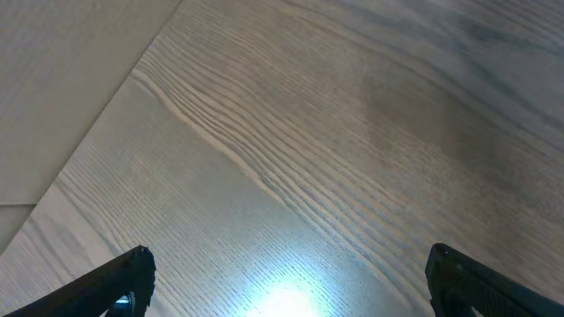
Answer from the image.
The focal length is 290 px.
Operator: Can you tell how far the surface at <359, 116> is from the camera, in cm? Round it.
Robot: 32 centimetres
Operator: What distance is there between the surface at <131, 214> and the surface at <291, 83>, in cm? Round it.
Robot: 27 centimetres
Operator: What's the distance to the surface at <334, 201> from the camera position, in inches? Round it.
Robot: 12 inches
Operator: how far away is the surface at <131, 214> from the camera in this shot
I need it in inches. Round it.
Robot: 15 inches
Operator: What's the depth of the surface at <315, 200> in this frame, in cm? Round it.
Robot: 31 centimetres
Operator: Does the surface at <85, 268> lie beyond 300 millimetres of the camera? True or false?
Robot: true
